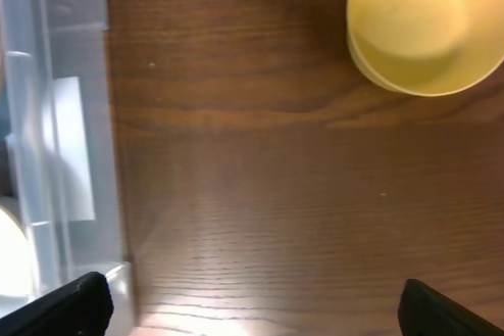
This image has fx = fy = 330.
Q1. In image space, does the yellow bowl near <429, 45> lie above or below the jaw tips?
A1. In the shot, the yellow bowl near <429, 45> is above the jaw tips.

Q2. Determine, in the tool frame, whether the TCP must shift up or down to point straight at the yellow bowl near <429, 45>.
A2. Move the gripper up.

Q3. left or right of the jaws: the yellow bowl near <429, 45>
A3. Right!

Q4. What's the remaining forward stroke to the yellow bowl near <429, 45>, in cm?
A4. The yellow bowl near <429, 45>: 22.2 cm.

